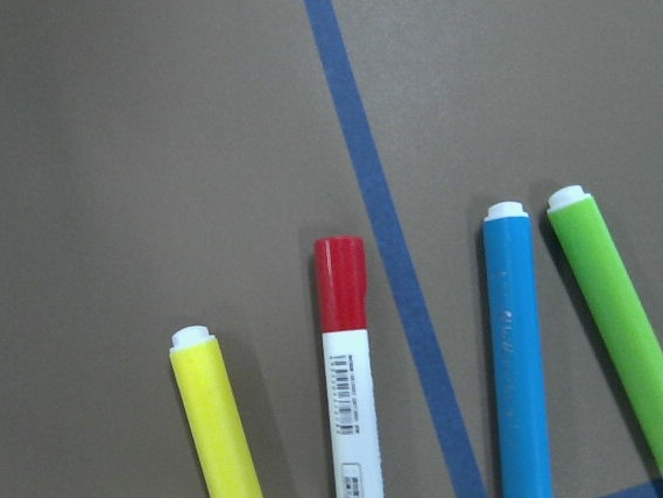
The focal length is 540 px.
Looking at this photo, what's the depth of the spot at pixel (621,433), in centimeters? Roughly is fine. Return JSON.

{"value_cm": 19}

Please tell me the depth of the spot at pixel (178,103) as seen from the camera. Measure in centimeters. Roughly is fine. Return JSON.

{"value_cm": 20}

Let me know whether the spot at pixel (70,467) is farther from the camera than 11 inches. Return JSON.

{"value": false}

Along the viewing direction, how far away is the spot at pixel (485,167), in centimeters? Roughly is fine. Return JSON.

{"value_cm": 20}

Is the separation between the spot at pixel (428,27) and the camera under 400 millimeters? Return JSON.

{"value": true}

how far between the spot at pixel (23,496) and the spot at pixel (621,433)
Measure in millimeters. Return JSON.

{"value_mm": 202}

